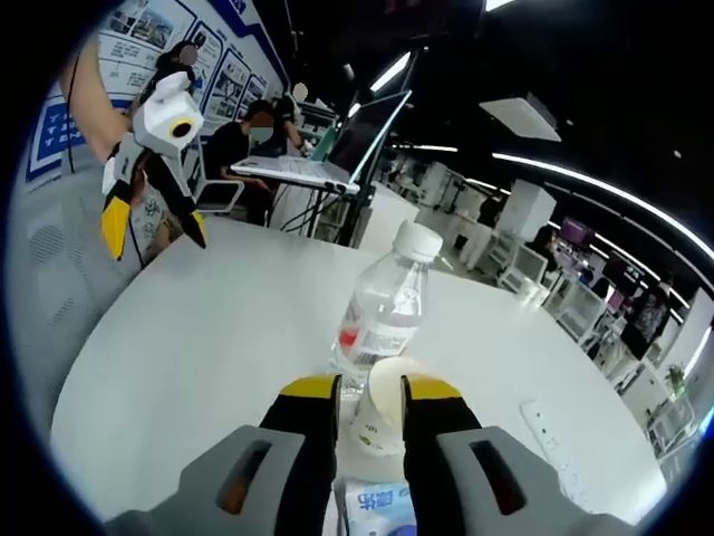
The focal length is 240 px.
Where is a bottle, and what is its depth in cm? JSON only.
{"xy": [385, 309], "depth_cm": 16.2}
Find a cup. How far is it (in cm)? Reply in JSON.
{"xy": [375, 427], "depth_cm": 13.7}
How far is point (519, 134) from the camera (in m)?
2.597
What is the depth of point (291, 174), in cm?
40.2
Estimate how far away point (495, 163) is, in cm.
464.4
